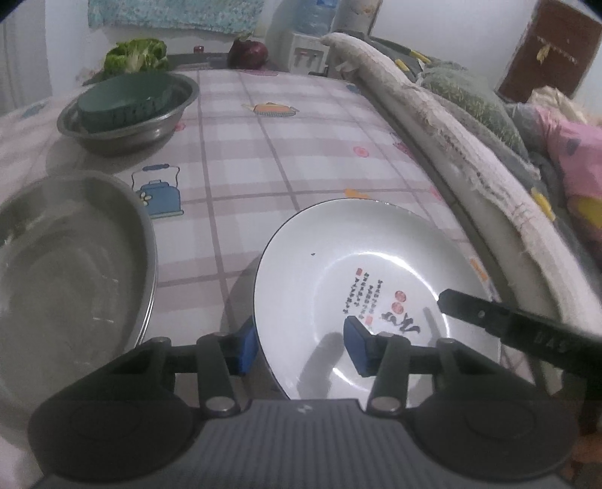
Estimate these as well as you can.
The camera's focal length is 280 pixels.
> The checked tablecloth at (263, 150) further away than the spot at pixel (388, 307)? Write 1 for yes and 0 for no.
1
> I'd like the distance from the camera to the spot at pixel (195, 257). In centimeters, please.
Depth: 19.2 centimeters.
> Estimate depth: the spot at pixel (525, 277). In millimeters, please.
I'd estimate 245 millimeters.
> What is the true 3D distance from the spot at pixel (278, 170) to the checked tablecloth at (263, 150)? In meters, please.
My estimate is 0.038 meters.
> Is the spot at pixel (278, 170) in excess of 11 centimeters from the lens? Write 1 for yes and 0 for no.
1
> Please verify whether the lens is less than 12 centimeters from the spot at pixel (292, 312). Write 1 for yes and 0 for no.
0
